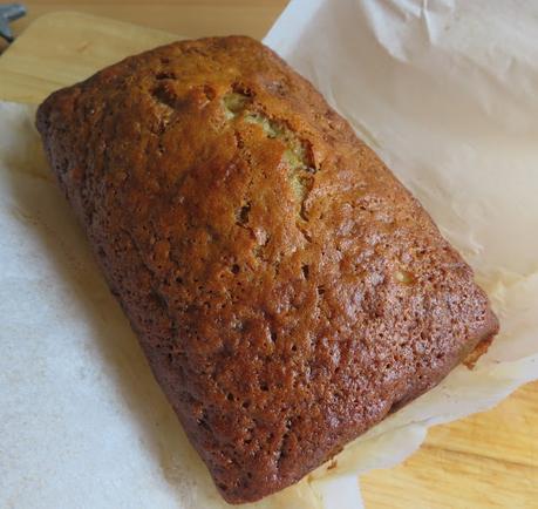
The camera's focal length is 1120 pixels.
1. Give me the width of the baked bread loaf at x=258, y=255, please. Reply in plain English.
The estimated width of the baked bread loaf at x=258, y=255 is 12.6 centimeters.
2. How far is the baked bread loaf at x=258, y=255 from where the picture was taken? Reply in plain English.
The estimated depth of the baked bread loaf at x=258, y=255 from the camera is 46.0 centimeters.
